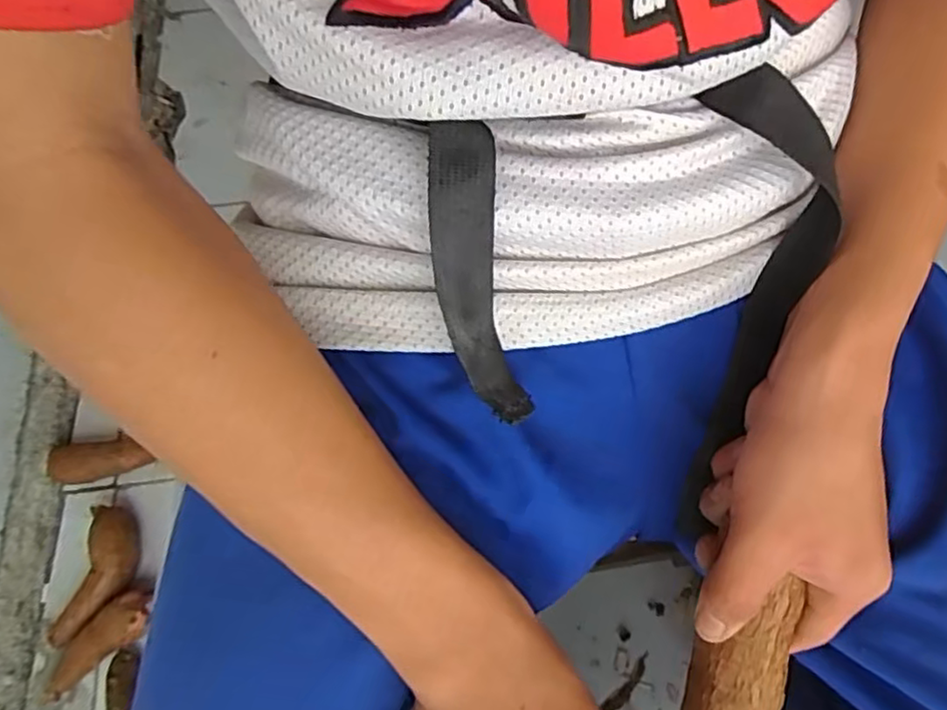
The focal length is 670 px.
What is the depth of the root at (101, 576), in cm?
76.3
